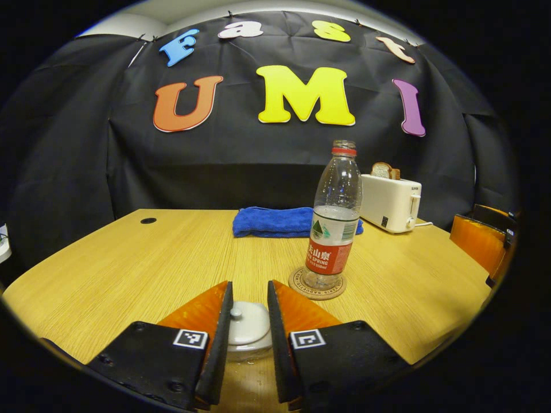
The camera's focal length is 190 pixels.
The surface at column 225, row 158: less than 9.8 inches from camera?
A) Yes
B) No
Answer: B) No
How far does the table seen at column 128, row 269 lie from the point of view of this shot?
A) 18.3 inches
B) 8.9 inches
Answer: B) 8.9 inches
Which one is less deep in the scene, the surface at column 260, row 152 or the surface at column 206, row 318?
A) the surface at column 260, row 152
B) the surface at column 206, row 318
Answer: B) the surface at column 206, row 318
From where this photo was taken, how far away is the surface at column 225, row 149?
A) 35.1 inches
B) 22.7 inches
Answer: B) 22.7 inches
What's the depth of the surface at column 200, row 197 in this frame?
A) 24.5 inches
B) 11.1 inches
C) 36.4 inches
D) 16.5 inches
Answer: A) 24.5 inches
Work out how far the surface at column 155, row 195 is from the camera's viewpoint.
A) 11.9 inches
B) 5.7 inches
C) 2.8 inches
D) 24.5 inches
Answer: D) 24.5 inches
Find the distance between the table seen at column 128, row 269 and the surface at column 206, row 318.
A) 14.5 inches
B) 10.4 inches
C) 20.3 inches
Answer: B) 10.4 inches
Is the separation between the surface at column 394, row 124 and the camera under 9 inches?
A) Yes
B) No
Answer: B) No
